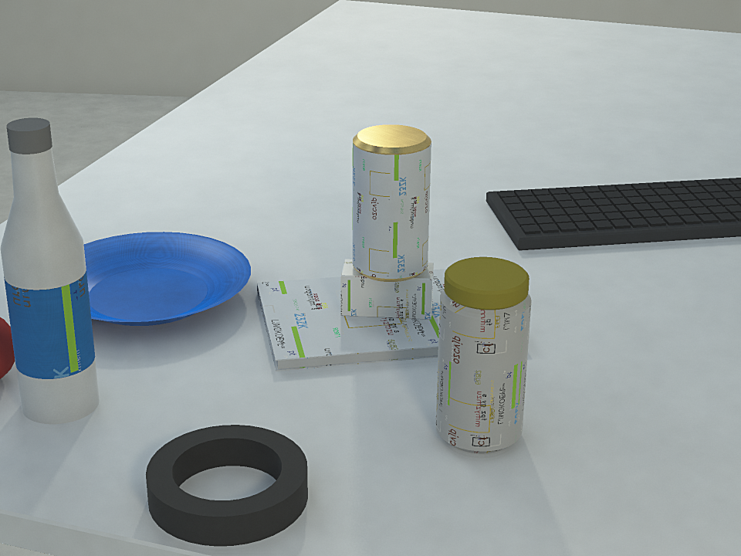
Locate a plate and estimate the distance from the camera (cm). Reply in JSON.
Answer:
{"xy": [160, 276], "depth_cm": 119.0}

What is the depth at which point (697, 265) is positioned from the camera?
123.1 cm

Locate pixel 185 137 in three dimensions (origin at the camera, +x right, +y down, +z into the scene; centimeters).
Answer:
(-23.0, -17.6, 156.1)

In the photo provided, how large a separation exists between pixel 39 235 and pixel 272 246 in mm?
388

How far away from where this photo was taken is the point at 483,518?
0.859 meters

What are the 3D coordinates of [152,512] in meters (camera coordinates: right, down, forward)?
(-0.148, 0.159, 0.852)

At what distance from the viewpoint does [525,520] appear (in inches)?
33.73

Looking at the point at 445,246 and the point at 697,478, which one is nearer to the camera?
the point at 697,478

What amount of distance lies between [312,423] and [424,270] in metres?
0.199

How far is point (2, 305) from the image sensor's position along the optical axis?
1.143 meters

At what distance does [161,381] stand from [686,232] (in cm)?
57.2

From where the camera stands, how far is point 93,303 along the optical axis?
1.138 m

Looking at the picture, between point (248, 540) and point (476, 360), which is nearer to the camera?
point (248, 540)

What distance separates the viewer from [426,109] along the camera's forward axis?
1.668m

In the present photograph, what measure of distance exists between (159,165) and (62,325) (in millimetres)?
566

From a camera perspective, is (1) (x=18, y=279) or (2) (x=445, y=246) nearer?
(1) (x=18, y=279)

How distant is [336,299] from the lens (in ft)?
3.722

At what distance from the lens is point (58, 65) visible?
398.2 centimetres
